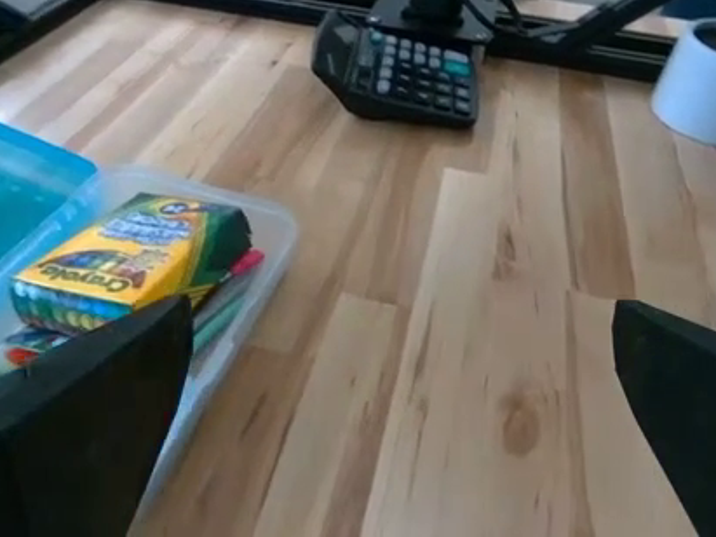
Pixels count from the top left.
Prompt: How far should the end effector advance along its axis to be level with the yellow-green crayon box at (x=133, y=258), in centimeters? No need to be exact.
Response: 16

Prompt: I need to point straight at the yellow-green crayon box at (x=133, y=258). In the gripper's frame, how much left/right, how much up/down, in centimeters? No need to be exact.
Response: left 12, then down 5

